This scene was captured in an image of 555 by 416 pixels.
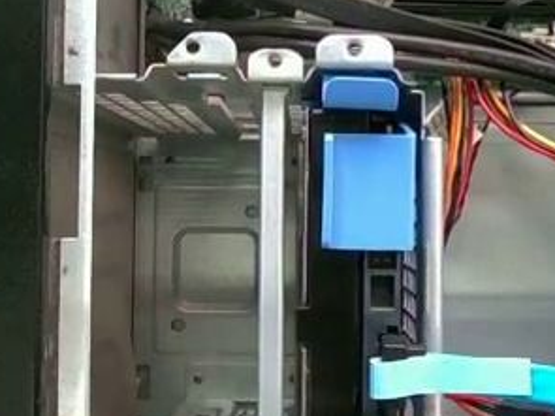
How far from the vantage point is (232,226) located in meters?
0.322

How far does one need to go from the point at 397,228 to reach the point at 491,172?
0.566 ft

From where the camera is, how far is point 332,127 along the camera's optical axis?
169 mm

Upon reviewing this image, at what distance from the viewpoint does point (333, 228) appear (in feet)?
0.543

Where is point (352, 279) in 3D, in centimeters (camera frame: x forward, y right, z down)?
(17.0, 1.7, 1.6)

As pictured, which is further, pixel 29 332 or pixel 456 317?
pixel 456 317

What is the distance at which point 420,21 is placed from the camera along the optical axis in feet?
0.785

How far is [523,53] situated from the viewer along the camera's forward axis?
0.810 feet

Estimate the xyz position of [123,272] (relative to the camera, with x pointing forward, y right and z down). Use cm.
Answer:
(29.8, -6.0, 2.5)

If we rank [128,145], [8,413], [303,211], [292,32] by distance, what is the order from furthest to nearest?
[128,145]
[292,32]
[303,211]
[8,413]

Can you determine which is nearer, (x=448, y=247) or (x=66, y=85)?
(x=66, y=85)

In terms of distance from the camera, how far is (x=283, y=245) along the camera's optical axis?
0.175m

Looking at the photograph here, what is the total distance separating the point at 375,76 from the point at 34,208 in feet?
0.254

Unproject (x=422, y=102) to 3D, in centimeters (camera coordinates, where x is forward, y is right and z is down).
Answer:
(17.7, 3.5, -2.6)

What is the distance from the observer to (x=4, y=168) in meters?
0.151

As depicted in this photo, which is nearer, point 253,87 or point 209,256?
point 253,87

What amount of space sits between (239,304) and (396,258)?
16.1cm

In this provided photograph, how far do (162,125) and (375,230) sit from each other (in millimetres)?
132

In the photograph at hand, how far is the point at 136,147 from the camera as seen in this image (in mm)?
318

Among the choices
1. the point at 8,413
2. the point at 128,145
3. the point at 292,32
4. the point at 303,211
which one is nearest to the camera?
the point at 8,413

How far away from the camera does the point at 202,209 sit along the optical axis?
12.69 inches

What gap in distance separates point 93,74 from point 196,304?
0.177m

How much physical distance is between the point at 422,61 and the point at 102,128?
4.42 inches
